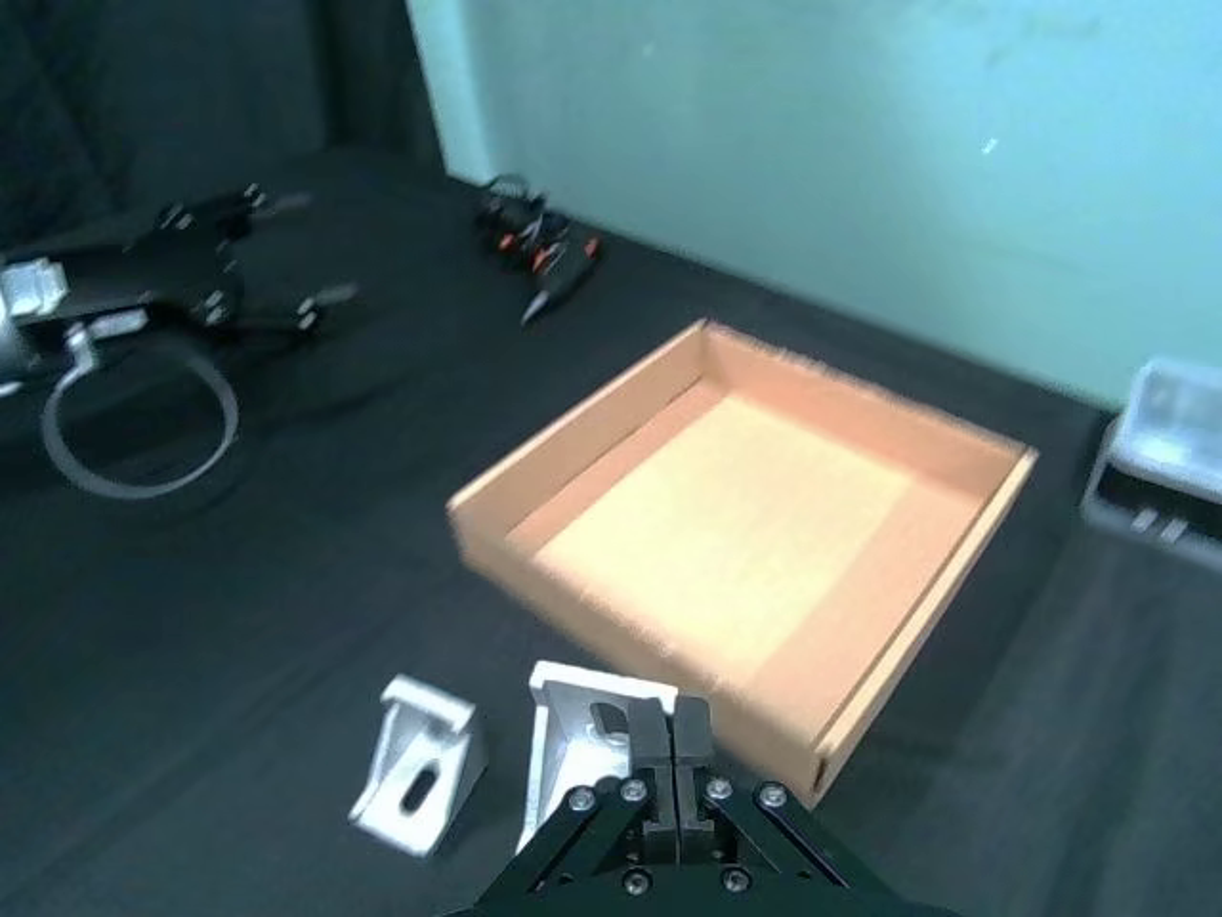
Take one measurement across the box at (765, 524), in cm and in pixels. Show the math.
Real span ≈ 20.3 cm
Edges: (582, 402), (929, 633)
Span in the image = √((929 - 582)² + (633 - 402)²) = 417 px
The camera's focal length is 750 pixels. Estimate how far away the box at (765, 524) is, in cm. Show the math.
Depth = focal length × real span / span in the image = 750 × 20.3 / 417 = 36.5 cm
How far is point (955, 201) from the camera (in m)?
0.707
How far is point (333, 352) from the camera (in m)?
0.521
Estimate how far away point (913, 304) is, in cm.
79.5
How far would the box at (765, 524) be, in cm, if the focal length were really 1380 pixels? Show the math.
Depth = focal length × real span / span in the image = 1380 × 20.3 / 417 = 67.2 cm
